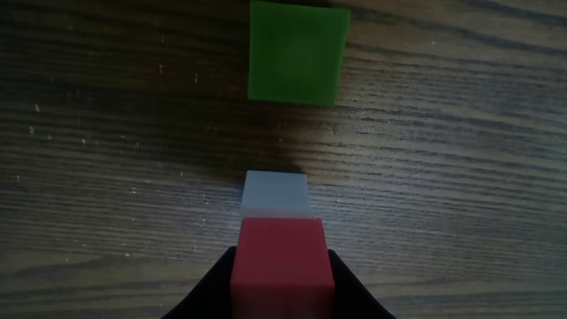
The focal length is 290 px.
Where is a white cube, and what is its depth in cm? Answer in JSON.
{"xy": [275, 192], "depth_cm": 11.0}
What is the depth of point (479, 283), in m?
0.158
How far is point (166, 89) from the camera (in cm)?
10.9
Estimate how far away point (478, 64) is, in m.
0.104
